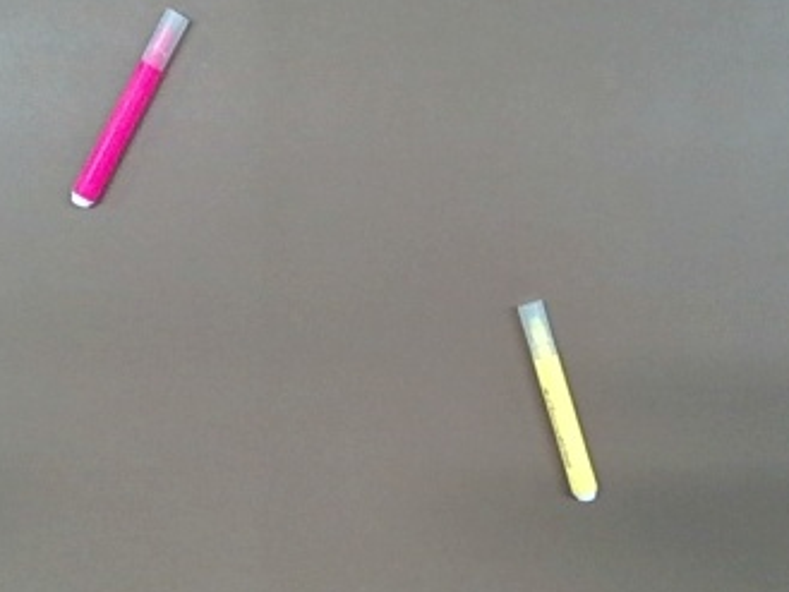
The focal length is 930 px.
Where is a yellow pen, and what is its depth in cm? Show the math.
Pixel: (535, 322)
Endpoints: (530, 304), (587, 499)
Span in the image = √((587 - 530)² + (499 - 304)²) = 203 px
Real span ≈ 13.1 cm
Distance = focal length · real span / span in the image = 930 · 13.1 / 203 = 60.0 cm
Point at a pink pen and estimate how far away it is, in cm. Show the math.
Pixel: (140, 89)
Endpoints: (79, 207), (179, 12)
Span in the image = √((179 - 79)² + (207 - 12)²) = 219 px
Real span ≈ 13.4 cm
Distance = focal length · real span / span in the image = 930 · 13.4 / 219 = 56.9 cm
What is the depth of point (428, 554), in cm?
60.8
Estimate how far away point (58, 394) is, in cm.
60.9
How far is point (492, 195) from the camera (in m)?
0.572
